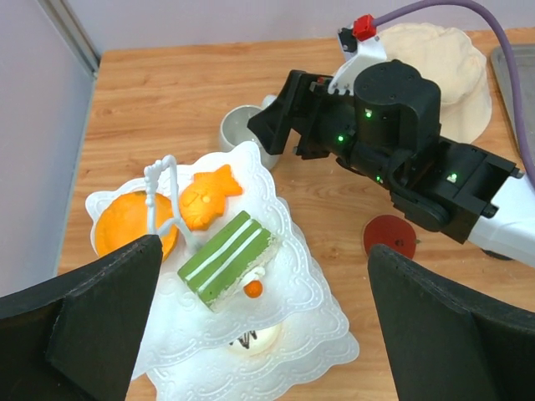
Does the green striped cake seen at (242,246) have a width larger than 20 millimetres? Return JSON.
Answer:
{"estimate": true}
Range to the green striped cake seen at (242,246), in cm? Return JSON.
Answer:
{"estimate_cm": 25.6}
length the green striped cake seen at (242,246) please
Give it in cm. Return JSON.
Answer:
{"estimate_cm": 6.5}
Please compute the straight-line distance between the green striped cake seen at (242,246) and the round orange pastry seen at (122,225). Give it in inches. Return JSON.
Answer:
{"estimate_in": 3.6}
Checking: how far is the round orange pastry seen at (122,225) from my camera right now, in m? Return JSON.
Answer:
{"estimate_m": 0.265}
